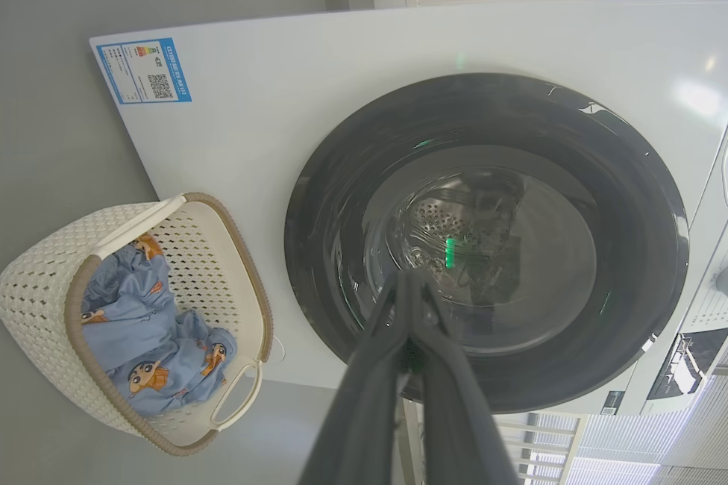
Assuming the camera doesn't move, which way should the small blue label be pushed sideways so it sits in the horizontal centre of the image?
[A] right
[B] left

A

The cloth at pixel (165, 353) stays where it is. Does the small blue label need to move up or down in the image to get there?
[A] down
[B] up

A

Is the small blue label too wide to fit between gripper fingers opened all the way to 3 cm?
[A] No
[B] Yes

B

